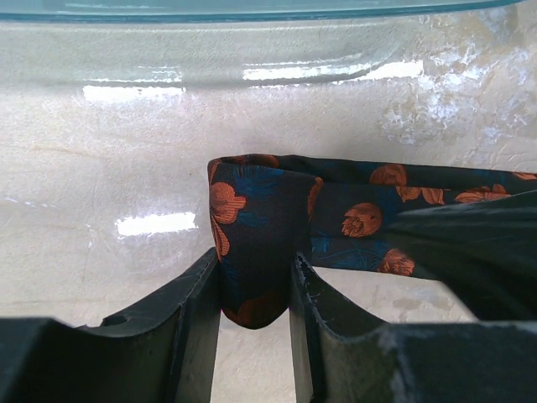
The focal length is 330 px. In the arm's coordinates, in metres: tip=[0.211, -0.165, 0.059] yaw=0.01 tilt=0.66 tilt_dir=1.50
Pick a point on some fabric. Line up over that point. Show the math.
Fabric: pixel (329, 210)
Going straight down, the gripper lands at: (255, 258)
Error right in the image: about 0.043 m
Error up in the image: about 0.014 m
Image right, in the arm's axes = (cos(yaw), sin(yaw)) = (cos(0.01), sin(0.01)) = (1.000, 0.010)
Image up, in the arm's axes = (-sin(yaw), cos(yaw)) = (-0.010, 1.000)
Move = error right * image right + error up * image up = 0.043 * (1.000, 0.010) + 0.014 * (-0.010, 1.000) = (0.043, 0.014) m
Target = tip + move = (0.211, -0.165) + (0.043, 0.014) = (0.254, -0.151) m
Distance to move = sqrt(0.043^2 + 0.014^2) = 0.045 m
Already lined up (within 0.02 m)? 0.045 >= 0.02, so no
